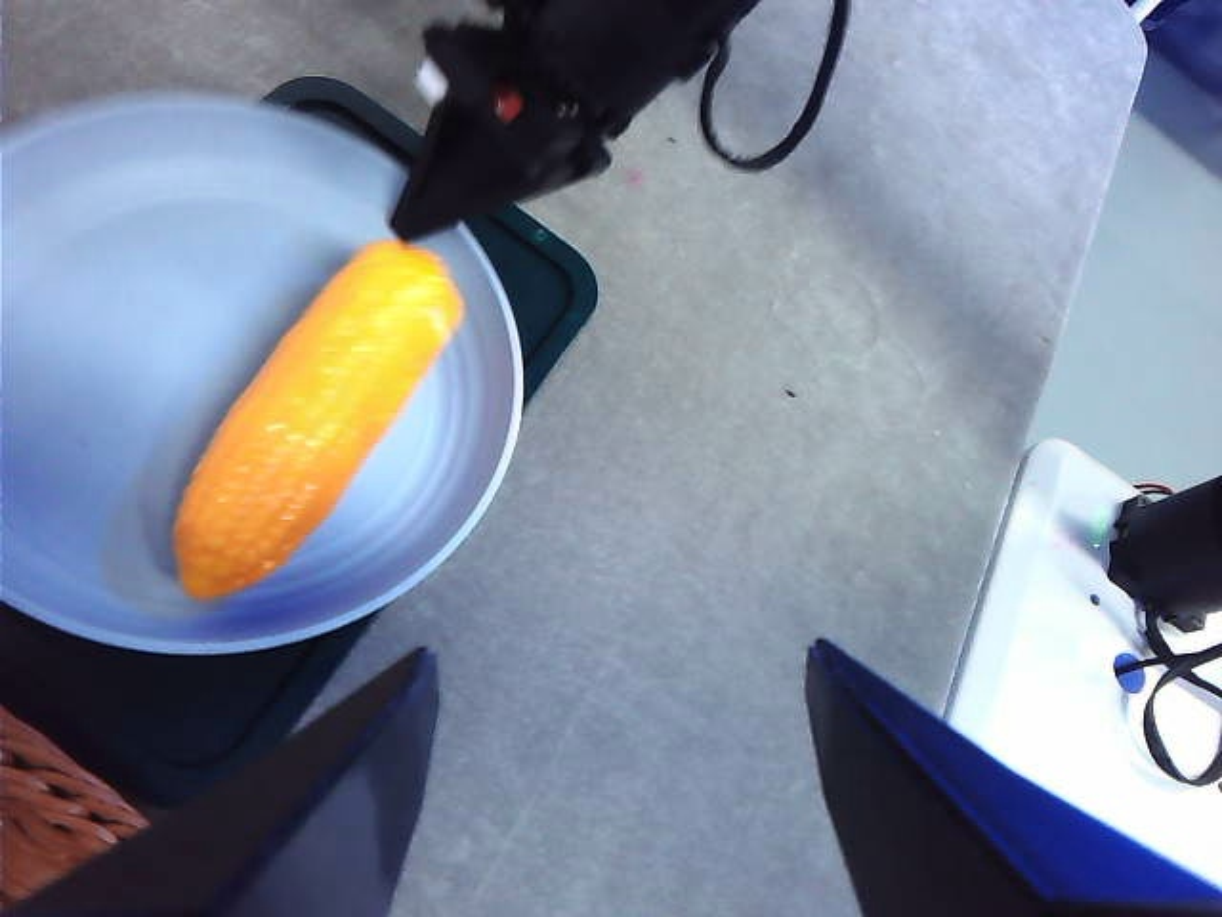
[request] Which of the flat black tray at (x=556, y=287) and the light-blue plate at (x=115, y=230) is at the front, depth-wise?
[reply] the light-blue plate
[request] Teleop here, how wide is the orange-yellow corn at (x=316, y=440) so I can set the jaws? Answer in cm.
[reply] about 4.7 cm
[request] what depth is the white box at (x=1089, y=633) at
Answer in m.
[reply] about 0.437 m
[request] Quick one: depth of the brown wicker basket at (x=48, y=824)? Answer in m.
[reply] about 0.215 m
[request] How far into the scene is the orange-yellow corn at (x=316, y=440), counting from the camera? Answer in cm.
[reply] about 28.5 cm
